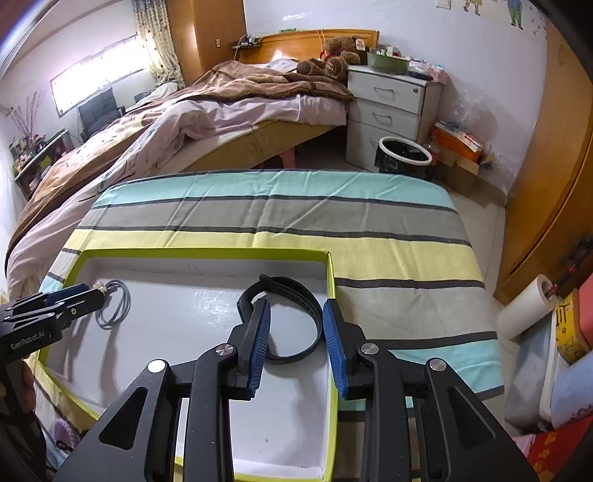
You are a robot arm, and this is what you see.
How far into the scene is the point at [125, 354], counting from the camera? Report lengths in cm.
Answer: Roughly 14.0cm.
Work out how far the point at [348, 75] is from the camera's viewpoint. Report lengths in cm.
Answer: Roughly 85.6cm.
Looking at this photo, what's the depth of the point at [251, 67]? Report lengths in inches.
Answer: Roughly 52.8in.
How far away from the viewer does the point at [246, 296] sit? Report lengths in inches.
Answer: Roughly 6.4in.
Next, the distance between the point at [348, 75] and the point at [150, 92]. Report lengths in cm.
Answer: Roughly 235.4cm.
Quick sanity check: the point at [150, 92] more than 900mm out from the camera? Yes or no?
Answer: Yes.
